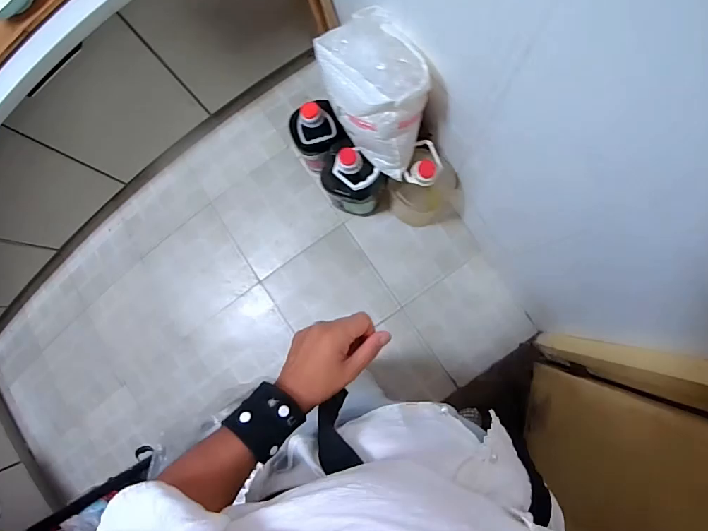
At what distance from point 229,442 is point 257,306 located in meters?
1.007

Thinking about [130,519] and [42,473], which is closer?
[130,519]

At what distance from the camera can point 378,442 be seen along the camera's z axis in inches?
13.12

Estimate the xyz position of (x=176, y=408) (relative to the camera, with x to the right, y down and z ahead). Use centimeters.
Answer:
(-59.2, 46.8, 130.1)

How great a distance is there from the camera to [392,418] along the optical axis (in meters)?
0.375

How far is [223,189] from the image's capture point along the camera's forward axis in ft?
4.411

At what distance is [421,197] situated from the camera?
1.058 m

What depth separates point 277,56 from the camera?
1332 mm

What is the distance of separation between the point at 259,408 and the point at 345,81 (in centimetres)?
65.9

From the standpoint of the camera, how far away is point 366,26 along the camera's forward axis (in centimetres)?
77.5

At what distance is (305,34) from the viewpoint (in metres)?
1.330

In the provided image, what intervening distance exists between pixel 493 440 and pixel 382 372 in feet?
3.174

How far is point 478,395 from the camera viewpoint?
1.226m

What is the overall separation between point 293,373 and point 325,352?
37 millimetres

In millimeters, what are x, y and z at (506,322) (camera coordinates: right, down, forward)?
(464, 171, 1255)

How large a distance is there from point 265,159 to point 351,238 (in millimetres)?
385

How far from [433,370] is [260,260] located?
0.626 metres

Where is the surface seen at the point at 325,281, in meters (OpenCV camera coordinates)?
(-0.085, 0.047, 1.313)

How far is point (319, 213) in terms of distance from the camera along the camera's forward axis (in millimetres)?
1339

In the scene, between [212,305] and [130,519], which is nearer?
[130,519]

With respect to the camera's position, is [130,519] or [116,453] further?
[116,453]
